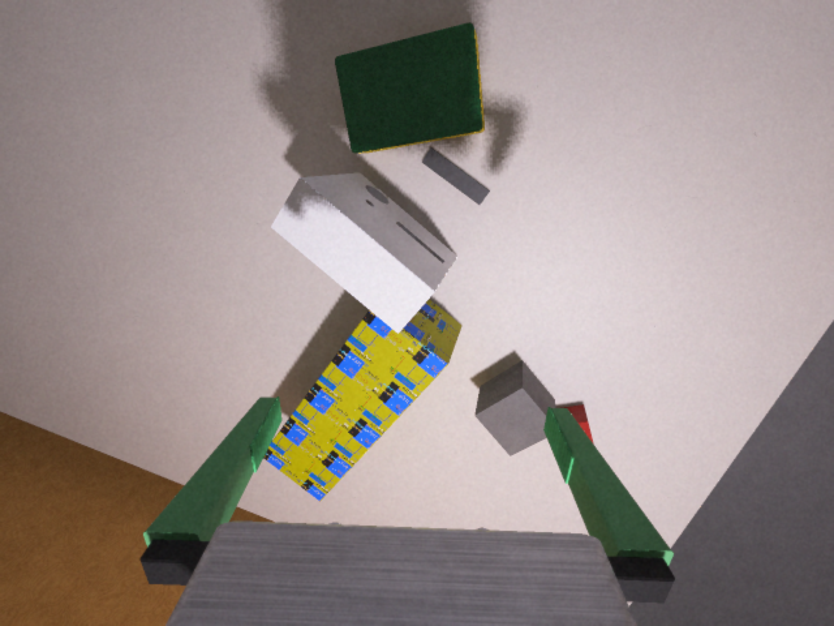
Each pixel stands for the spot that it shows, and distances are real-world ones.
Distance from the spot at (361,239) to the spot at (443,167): 4.7 inches
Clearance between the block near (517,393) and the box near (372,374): 2.2 inches
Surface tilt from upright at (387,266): 90°
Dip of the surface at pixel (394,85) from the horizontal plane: 0°
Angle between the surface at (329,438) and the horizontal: 0°
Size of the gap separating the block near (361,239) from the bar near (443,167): 1.7 inches
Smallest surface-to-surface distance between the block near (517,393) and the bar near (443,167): 6.1 inches
